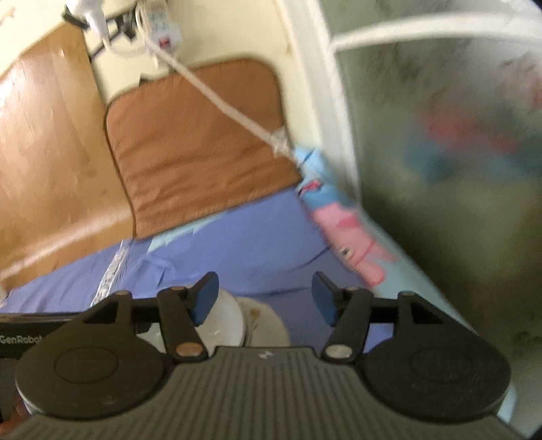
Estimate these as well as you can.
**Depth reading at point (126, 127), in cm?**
44 centimeters

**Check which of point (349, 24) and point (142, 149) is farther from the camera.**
point (142, 149)

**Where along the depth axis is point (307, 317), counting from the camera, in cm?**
22 centimeters

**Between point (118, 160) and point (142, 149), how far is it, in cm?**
7 centimeters

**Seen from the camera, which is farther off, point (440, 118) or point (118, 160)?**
point (118, 160)

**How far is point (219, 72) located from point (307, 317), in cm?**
45 centimeters

